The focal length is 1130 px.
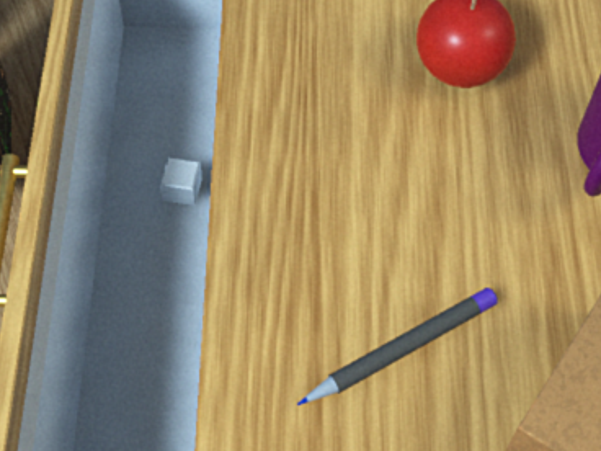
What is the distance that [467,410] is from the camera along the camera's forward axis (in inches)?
22.98

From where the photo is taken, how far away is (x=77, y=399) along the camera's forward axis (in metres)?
0.743

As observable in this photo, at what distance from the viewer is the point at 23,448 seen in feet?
2.021

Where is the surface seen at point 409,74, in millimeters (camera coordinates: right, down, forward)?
(67, -93, 692)

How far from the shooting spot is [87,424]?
2.431 feet

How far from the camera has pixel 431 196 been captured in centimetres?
64.8

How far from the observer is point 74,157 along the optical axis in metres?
0.711

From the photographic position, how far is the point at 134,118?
33.89 inches

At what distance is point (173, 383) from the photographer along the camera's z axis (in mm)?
756

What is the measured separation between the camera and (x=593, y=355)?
1.749 feet
